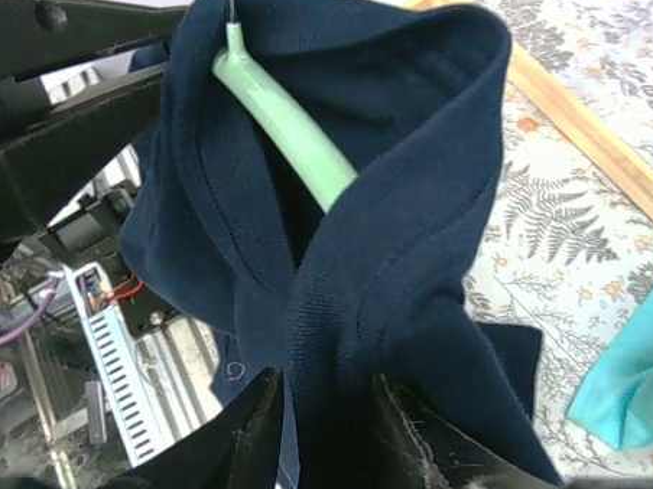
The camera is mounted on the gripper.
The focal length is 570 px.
depth check: the spot at (x=587, y=368) vs the spot at (x=162, y=32), which is farther Answer: The spot at (x=587, y=368).
depth check: the spot at (x=10, y=108) vs the spot at (x=205, y=371), which is farther Answer: The spot at (x=205, y=371).
depth check: the spot at (x=237, y=123) vs the spot at (x=314, y=341), which is farther Answer: The spot at (x=237, y=123).
How far away from the viewer does the spot at (x=568, y=9) sit? Answer: 71.7 centimeters.
